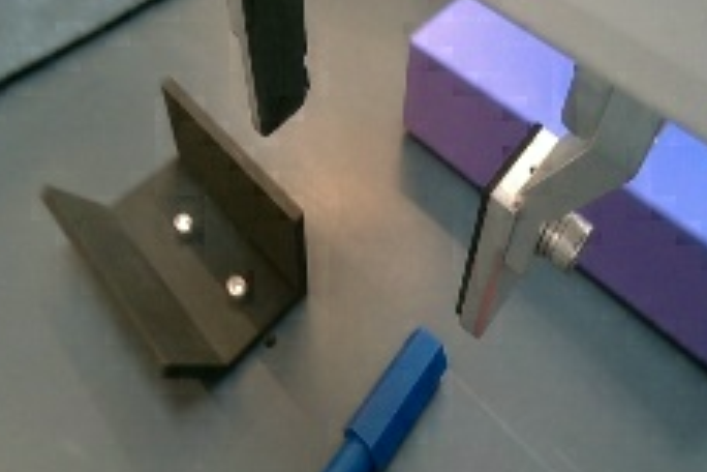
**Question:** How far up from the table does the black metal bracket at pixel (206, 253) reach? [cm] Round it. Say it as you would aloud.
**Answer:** Five centimetres

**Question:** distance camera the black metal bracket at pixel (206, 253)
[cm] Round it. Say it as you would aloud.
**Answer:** Twenty-eight centimetres

